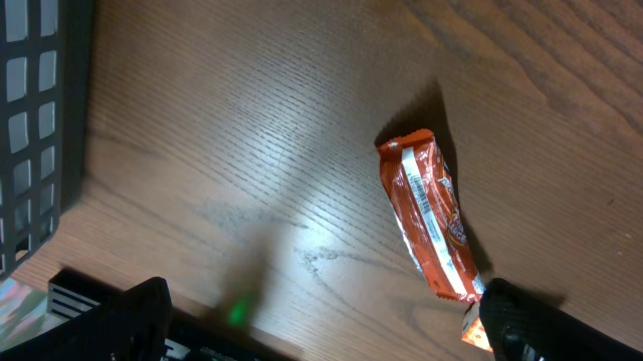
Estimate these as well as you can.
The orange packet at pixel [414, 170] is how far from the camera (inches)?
Approx. 9.2 in
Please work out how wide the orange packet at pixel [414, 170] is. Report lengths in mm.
Approx. 47 mm
